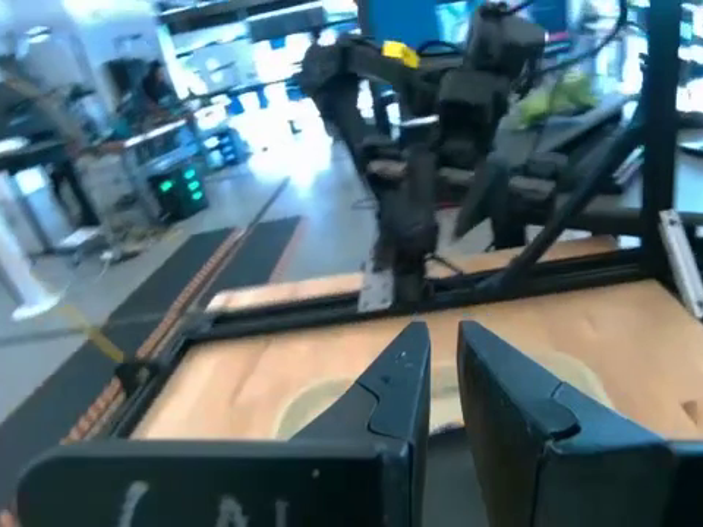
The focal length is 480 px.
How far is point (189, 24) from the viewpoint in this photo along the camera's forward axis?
217.37 inches

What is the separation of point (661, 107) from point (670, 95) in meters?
0.02

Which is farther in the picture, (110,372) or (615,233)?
(110,372)

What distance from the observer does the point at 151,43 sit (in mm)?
5518

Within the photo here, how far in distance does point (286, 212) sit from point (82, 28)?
9.542 feet

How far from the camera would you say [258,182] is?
6030mm

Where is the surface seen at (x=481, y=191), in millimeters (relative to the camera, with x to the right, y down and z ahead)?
(117, -65, 416)

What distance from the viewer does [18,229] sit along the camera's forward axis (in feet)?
15.68

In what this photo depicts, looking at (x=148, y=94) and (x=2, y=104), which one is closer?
(x=2, y=104)

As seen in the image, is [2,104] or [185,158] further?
[185,158]

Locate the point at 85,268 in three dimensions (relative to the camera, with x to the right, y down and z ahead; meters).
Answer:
(-2.330, 0.047, 4.395)

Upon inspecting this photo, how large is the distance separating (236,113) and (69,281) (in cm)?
275.9

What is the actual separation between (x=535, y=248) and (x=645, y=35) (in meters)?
0.30

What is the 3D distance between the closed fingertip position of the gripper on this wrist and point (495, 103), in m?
0.37

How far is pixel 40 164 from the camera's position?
4.45 metres

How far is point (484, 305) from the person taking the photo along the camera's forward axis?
0.71m

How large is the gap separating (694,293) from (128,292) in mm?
3745

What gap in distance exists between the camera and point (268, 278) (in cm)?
330.5

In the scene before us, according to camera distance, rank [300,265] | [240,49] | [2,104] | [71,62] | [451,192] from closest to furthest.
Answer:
1. [451,192]
2. [300,265]
3. [2,104]
4. [71,62]
5. [240,49]

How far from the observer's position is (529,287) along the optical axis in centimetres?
70.3

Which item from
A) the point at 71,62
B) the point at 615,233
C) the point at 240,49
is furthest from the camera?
the point at 240,49

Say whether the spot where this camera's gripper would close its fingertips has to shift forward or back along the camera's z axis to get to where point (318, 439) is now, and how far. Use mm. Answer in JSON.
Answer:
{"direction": "back", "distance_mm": 51}

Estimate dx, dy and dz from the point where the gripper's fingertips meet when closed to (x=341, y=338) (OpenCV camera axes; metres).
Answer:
(-0.033, 0.093, 0.607)

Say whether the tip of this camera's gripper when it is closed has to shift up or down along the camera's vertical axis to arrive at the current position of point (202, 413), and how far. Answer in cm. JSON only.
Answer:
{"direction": "down", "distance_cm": 17.5}

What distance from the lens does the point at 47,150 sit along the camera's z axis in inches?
177.92

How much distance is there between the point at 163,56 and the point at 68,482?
6.33 metres

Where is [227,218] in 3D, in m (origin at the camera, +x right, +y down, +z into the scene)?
(-1.239, -0.452, 4.952)
